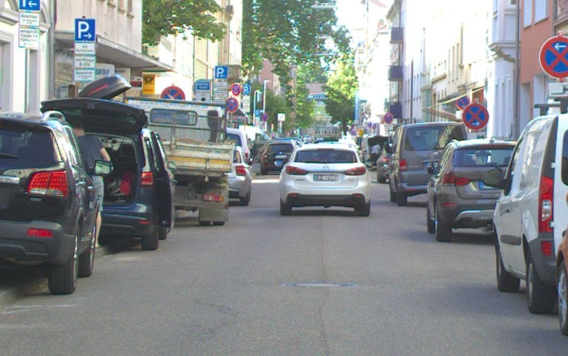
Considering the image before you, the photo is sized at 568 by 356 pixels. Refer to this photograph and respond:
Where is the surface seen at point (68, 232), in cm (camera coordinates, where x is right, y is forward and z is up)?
(-198, 1833, -49)

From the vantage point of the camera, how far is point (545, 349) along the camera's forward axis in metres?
14.5

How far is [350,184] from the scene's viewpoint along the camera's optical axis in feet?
127

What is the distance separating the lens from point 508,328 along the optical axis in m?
16.1

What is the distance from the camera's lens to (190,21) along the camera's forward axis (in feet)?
253

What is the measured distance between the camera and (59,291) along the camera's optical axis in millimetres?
19585

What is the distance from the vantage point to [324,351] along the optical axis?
13.9m

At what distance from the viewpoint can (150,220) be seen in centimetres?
2649

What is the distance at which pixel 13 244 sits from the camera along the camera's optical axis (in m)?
18.3

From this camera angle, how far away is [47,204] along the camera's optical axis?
18.4m
